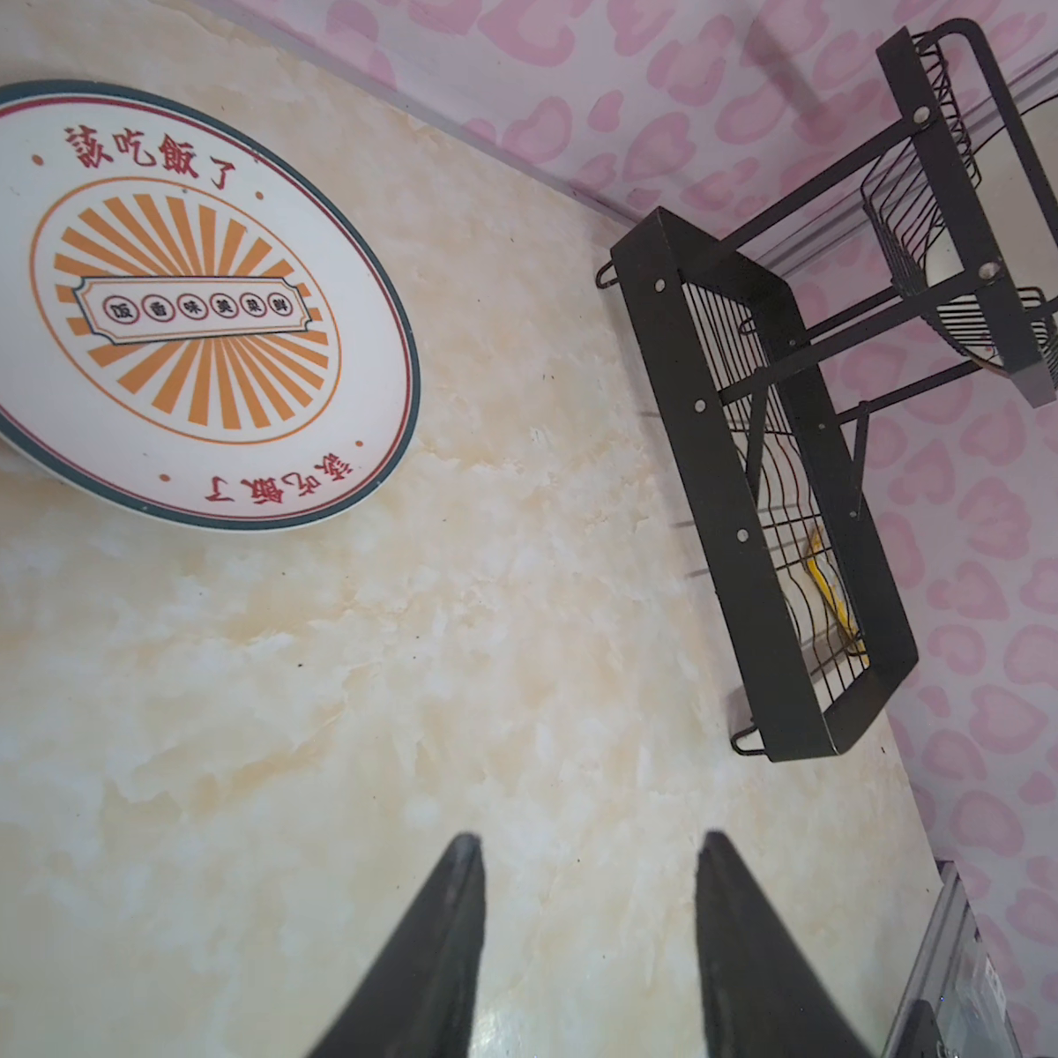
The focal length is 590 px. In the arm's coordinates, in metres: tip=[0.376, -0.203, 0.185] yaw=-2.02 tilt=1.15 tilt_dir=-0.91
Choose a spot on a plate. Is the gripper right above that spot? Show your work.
Plate: at (153, 306)
Going straight down, the gripper lands at: (216, 872)
Error right in the picture ≈ -0.075 m
Error up in the picture ≈ 0.190 m
Picture right, in the arm's axes = (cos(yaw), sin(yaw)) = (cos(-2.02), sin(-2.02)) = (-0.434, -0.901)
Picture up, in the arm's axes = (-sin(yaw), cos(yaw)) = (0.901, -0.434)
Move = error right × picture right + error up × picture up = -0.075 × (-0.434, -0.901) + 0.190 × (0.901, -0.434) = (0.204, -0.015) m
New position = tip + move = (0.376, -0.203) + (0.204, -0.015) = (0.580, -0.218) m
Distance to move = √(0.204² + (-0.015)²) = 0.205 m
Lined up (within 0.02 m)? 0.205 ≥ 0.02, so no
